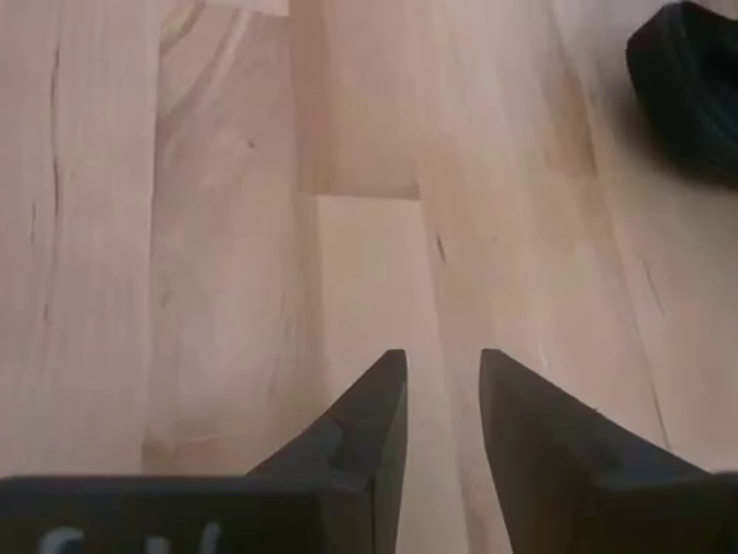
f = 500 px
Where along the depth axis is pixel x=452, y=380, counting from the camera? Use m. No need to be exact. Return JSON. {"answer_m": 0.16}
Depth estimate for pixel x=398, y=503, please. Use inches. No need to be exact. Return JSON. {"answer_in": 3}
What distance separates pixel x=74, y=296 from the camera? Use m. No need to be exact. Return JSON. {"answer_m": 0.14}
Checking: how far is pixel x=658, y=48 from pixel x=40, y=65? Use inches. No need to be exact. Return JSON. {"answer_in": 9}
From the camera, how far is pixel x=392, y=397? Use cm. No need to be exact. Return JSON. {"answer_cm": 8}
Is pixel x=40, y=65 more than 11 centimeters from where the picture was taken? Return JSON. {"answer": true}
